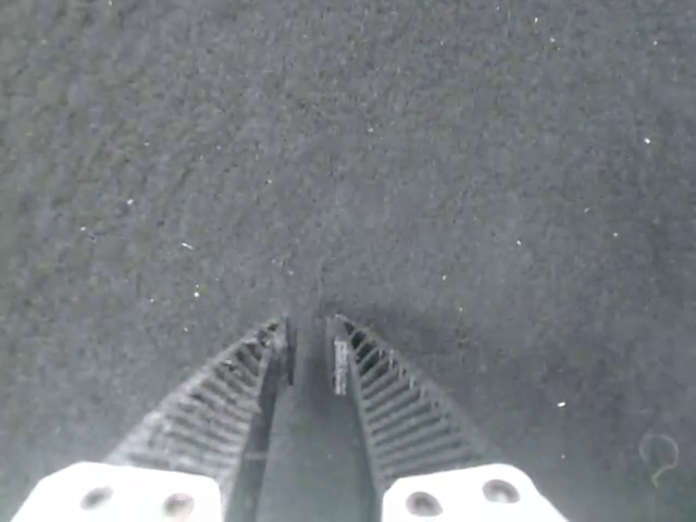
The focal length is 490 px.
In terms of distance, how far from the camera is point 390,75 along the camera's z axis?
5.63 inches

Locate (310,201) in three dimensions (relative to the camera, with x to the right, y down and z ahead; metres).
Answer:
(-0.009, -0.015, 0.142)

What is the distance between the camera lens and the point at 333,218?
14.3 centimetres

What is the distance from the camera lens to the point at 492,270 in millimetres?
145

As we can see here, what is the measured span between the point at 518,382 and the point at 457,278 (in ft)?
0.12

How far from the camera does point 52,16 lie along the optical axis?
141mm

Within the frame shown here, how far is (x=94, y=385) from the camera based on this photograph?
13.8 centimetres

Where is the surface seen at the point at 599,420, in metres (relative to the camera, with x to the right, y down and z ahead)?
(0.076, 0.049, 0.147)

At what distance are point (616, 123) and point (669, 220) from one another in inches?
1.29

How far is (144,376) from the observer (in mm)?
139

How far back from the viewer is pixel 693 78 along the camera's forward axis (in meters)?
0.16

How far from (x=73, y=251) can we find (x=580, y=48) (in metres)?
0.16

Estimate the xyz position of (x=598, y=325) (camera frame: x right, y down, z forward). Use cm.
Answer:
(7.6, 2.1, 14.7)

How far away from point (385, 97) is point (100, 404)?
0.388 ft

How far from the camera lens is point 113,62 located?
139 millimetres

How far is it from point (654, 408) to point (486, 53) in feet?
0.38

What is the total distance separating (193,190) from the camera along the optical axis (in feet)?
0.46

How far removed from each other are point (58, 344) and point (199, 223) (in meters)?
0.05
